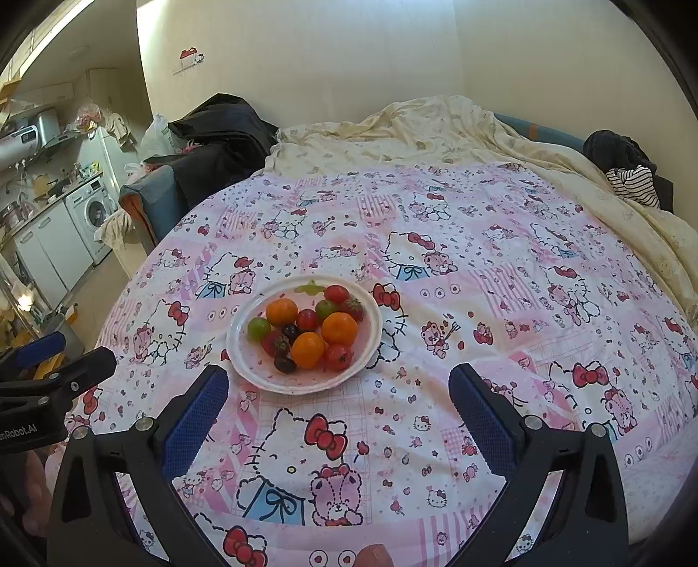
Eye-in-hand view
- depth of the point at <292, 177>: 35 inches.
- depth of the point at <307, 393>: 10 inches.
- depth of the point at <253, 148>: 42 inches.
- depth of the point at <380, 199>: 24 inches.
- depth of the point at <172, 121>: 47 inches.
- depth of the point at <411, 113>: 46 inches.
